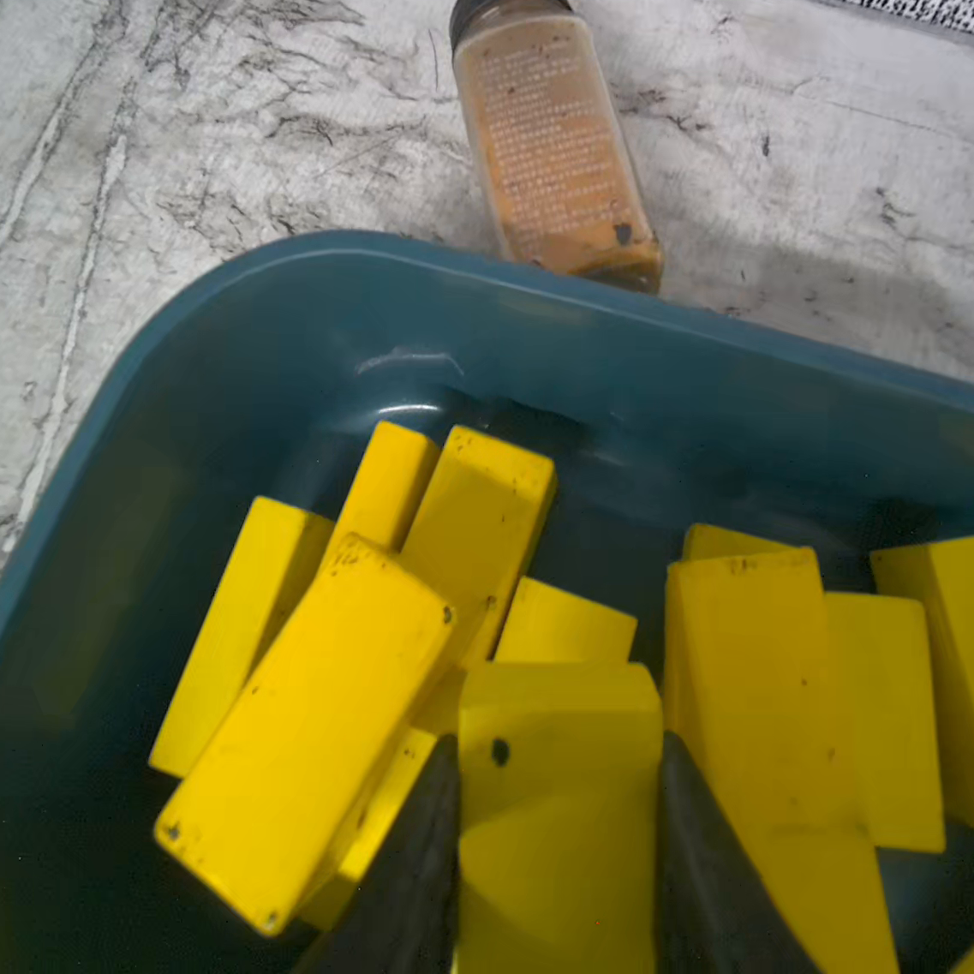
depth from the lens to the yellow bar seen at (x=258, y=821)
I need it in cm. 10.4 cm
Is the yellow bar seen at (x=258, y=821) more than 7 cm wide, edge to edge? no
